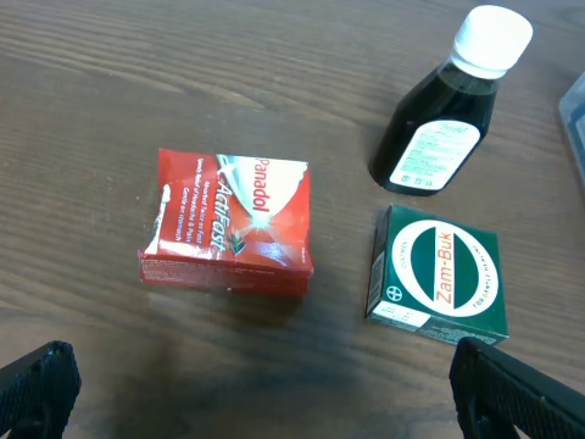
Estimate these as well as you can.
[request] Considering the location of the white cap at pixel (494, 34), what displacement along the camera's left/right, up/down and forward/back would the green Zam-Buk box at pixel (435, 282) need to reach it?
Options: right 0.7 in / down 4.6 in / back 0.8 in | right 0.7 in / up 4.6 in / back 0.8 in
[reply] right 0.7 in / up 4.6 in / back 0.8 in
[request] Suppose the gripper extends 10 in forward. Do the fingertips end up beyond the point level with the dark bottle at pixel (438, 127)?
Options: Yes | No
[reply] Yes
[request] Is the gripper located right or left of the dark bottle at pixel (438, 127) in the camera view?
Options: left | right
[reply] left
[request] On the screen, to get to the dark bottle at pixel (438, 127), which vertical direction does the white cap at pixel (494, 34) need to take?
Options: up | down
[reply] down
